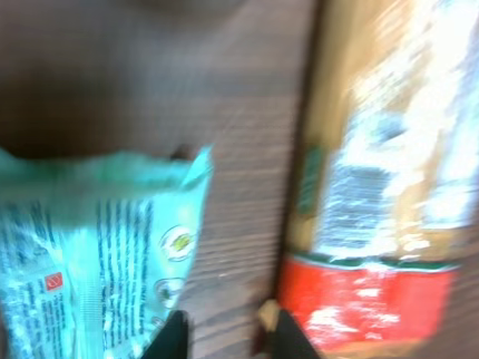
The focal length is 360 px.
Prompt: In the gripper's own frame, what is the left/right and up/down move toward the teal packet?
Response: 1.6 inches left / 0.7 inches up

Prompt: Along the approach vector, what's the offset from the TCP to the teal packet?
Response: about 1.0 inches

